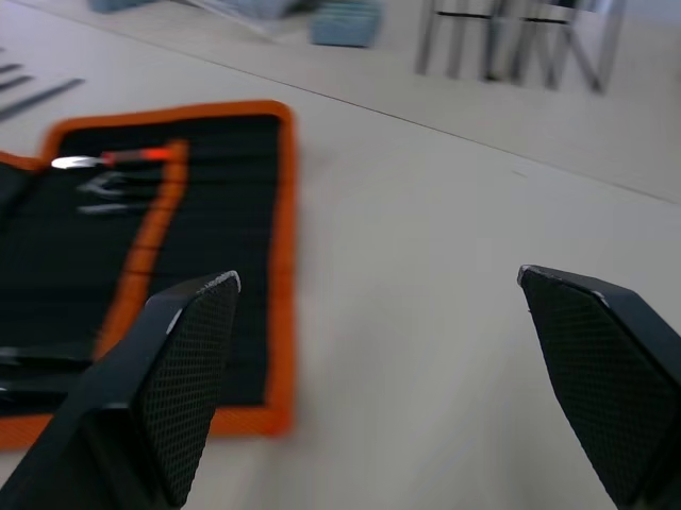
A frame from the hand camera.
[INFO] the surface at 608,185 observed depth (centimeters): 24.1
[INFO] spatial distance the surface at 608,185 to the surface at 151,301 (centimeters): 25.6
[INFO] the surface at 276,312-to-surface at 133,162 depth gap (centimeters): 7.6
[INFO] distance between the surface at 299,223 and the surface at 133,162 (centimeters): 11.3
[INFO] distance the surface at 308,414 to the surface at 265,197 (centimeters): 11.8
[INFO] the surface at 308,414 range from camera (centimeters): 13.9
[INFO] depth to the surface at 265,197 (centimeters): 21.8
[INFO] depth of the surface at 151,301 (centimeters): 7.4
